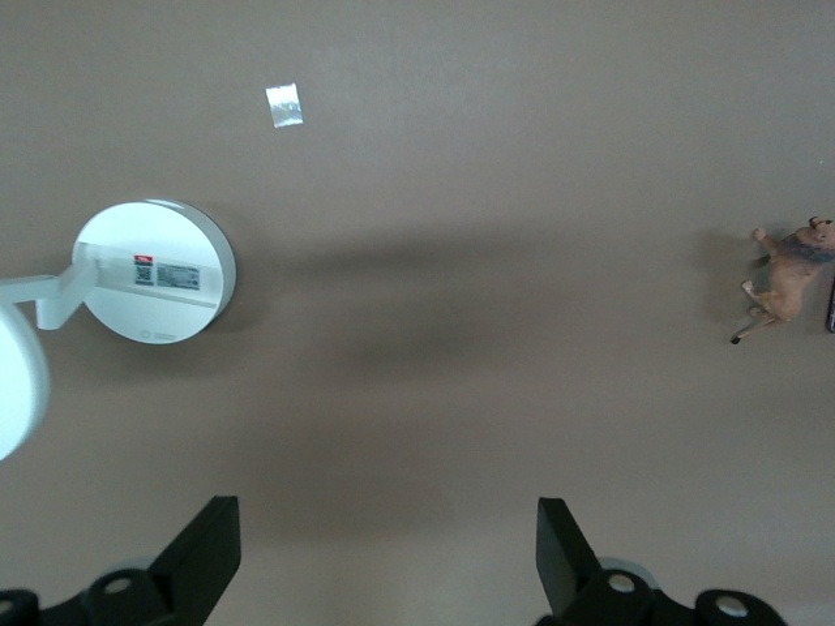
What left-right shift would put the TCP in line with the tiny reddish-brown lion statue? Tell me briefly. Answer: For the tiny reddish-brown lion statue: 32.3cm to the right.
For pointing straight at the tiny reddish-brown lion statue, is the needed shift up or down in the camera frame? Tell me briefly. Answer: It's up.
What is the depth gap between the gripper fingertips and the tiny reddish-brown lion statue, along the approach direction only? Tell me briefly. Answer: Something like 25.9cm.
